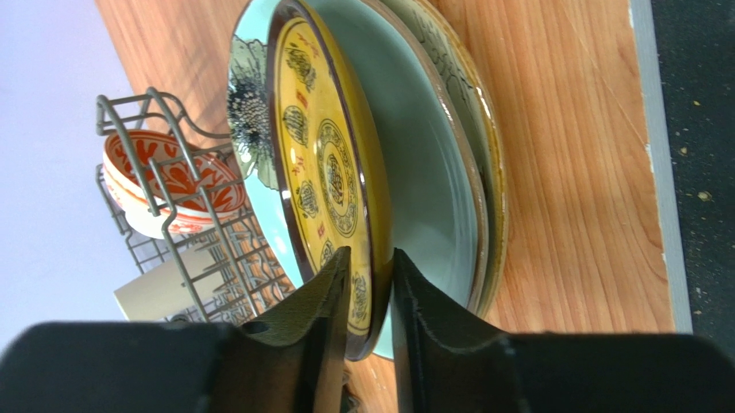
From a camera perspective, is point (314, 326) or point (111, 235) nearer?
point (314, 326)

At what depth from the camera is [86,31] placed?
1.933ft

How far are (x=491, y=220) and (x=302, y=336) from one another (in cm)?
8.1

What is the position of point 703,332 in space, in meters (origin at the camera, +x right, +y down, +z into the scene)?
(0.111, 0.041, 0.124)

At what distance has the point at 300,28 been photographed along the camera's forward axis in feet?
0.518

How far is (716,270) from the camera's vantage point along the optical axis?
11.5 cm

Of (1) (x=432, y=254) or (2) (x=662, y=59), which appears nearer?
(2) (x=662, y=59)

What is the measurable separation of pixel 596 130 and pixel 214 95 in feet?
1.099

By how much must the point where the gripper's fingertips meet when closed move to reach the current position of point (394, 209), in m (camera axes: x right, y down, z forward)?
(0.010, -0.019, 0.013)

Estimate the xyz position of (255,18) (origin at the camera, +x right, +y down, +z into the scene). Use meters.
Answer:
(-0.058, -0.095, 0.183)

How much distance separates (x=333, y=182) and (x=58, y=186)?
60.0 cm

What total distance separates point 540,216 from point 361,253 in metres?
0.074

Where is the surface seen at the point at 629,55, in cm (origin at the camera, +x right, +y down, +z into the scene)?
(7.2, -4.4, 10.4)

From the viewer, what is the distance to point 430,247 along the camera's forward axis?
15.2 centimetres

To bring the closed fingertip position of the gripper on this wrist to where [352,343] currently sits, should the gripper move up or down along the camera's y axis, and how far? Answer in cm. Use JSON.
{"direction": "down", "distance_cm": 3.5}

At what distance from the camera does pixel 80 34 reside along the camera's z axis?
0.584m

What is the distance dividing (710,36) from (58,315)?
77.1 cm

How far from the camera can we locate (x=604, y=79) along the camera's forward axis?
11.1 cm

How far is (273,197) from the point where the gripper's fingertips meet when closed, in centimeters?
13.6

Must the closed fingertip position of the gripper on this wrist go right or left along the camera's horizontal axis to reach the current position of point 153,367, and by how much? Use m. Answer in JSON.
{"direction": "left", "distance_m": 0.018}

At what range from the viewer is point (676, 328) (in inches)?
4.81

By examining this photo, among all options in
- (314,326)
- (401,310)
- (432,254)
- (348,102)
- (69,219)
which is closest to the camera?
(314,326)

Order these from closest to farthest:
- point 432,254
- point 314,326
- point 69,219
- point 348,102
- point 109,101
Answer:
point 314,326 < point 348,102 < point 432,254 < point 109,101 < point 69,219

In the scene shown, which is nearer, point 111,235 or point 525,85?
point 525,85

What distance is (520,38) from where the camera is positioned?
0.124 meters

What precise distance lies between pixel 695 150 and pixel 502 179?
0.183 feet

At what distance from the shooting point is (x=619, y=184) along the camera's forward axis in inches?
4.65
